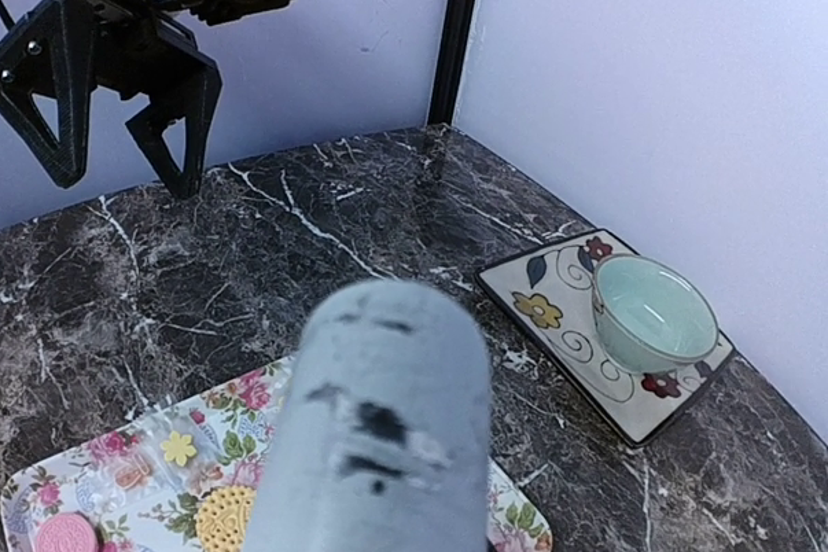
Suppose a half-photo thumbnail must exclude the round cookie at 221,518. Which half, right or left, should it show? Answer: right
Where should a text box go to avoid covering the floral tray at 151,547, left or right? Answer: right
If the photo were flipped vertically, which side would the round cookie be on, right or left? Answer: left
